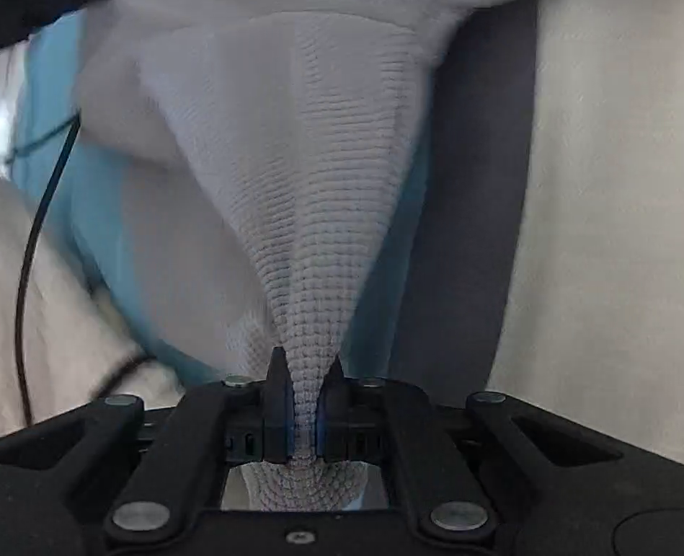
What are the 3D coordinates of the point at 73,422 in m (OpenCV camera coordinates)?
(-0.043, 0.024, 0.078)

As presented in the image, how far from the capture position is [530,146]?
14.0 centimetres

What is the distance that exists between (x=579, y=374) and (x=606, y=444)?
6.2cm

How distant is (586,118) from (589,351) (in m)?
0.061

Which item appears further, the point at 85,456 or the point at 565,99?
the point at 565,99

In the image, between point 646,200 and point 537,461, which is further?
point 646,200

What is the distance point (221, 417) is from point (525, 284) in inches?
3.66

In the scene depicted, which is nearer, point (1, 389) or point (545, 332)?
point (545, 332)

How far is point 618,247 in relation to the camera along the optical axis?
12.3cm

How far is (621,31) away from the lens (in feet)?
0.389

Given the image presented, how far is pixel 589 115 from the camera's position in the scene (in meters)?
0.127

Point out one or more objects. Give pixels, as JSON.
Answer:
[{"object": "black cable", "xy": [33, 244]}]

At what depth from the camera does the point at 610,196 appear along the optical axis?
12.4 centimetres

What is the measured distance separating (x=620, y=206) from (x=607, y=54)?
0.041 metres

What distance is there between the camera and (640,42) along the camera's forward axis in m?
0.115

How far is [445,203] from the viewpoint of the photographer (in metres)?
0.161

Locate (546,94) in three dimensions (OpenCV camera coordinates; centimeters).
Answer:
(5.7, -5.0, 13.5)

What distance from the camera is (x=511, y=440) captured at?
77mm
